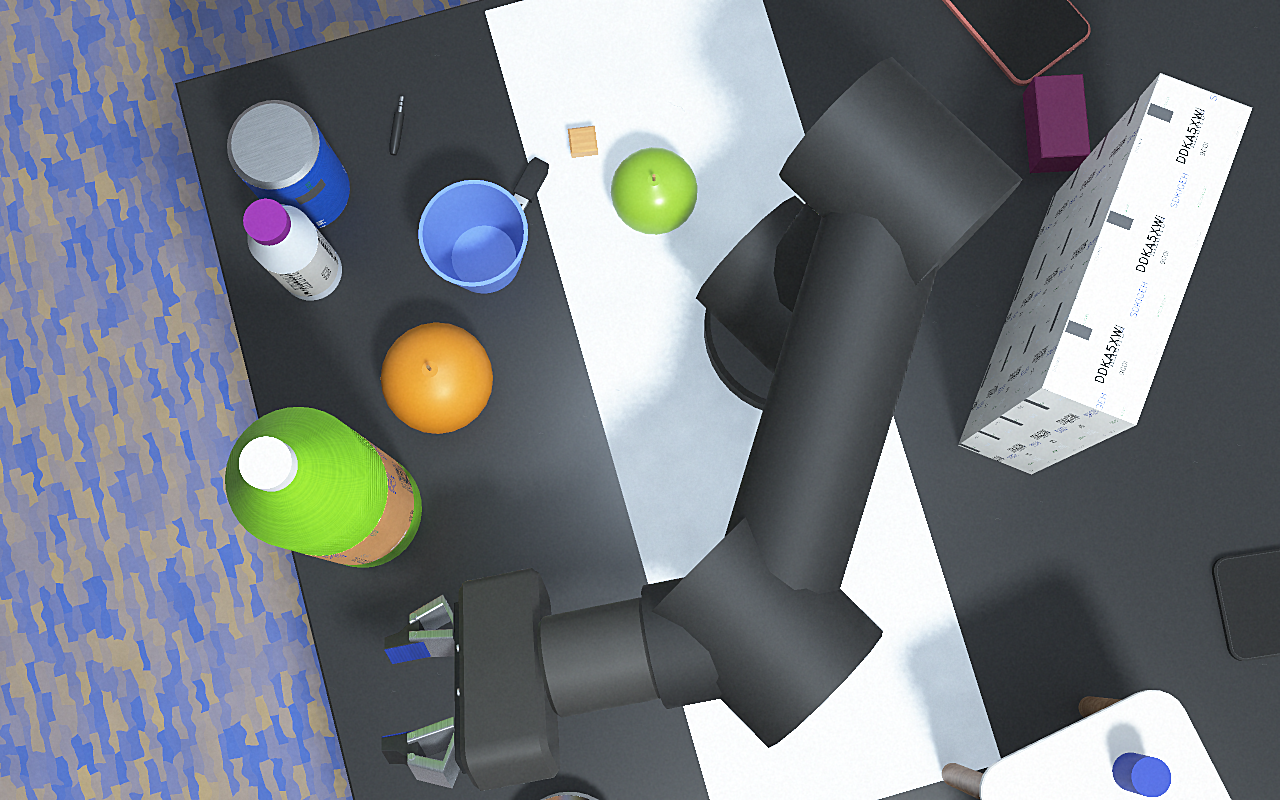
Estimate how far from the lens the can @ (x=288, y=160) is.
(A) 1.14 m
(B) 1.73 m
(A) 1.14 m
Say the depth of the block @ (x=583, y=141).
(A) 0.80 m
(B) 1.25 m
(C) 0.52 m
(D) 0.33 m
(B) 1.25 m
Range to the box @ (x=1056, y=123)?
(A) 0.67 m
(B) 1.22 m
(B) 1.22 m
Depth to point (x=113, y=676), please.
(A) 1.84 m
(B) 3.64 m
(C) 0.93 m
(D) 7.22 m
(A) 1.84 m
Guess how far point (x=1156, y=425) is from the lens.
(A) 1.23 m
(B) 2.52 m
(A) 1.23 m
